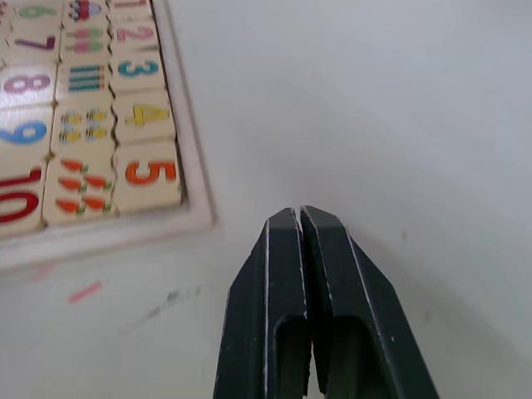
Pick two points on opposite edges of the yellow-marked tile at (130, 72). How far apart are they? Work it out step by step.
Real size: about 2.7 cm
Opposite edges: (112, 74), (162, 69)
Apparent size = sqrt((162 - 112)^2 + (74 - 69)^2) = 50 px
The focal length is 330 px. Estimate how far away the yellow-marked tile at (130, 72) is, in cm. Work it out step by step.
Depth = focal length * real size / apparent size = 330 * 2.7 / 50 = 17.8 cm
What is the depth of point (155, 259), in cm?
12.5
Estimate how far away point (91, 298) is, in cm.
11.5
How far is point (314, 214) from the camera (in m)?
0.09
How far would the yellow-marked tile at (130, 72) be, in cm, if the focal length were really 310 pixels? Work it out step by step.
Depth = focal length * real size / apparent size = 310 * 2.7 / 50 = 16.7 cm
